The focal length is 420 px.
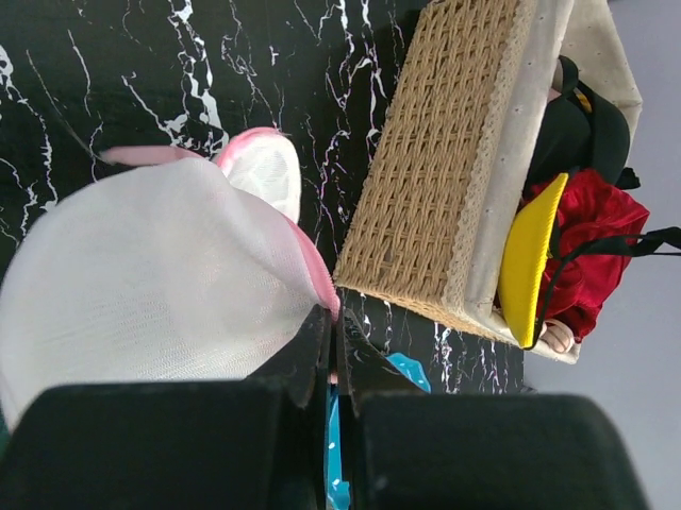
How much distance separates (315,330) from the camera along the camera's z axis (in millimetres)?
114

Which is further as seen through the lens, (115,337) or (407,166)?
(407,166)

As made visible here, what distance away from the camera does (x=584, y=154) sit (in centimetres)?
41.2

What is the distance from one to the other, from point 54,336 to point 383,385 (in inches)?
5.36

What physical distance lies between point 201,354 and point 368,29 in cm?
41.4

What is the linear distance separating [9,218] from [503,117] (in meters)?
0.382

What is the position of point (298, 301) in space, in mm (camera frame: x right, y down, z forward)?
(-16, 16, 153)

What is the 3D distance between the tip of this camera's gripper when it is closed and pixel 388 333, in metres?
0.391

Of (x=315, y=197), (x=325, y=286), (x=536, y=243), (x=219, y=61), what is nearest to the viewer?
(x=325, y=286)

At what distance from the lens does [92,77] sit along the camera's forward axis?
28.4 cm

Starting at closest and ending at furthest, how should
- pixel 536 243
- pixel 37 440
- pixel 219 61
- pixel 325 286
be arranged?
pixel 37 440
pixel 325 286
pixel 536 243
pixel 219 61

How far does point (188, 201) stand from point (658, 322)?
2.617ft

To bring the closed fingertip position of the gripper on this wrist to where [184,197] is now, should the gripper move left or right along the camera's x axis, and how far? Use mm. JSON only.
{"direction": "left", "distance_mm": 61}

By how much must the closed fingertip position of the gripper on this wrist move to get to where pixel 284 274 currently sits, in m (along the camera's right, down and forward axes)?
(-0.019, -0.013, 0.004)

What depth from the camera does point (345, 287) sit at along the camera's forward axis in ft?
1.538

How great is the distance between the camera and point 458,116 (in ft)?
1.331

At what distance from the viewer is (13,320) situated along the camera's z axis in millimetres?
152

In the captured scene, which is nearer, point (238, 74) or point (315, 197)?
point (238, 74)

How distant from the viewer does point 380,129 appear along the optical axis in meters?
0.477

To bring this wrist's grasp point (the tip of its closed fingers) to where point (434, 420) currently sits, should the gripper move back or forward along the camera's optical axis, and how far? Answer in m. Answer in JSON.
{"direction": "back", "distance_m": 0.116}

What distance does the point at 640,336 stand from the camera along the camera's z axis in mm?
711

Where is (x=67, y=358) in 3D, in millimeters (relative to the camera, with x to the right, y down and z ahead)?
(-103, 37, 154)

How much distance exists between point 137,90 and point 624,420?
0.922 metres

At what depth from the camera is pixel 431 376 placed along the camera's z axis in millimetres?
605

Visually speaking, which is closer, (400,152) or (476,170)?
(476,170)

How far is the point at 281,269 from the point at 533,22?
1.184 ft

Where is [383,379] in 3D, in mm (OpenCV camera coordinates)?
(8, 24, 83)
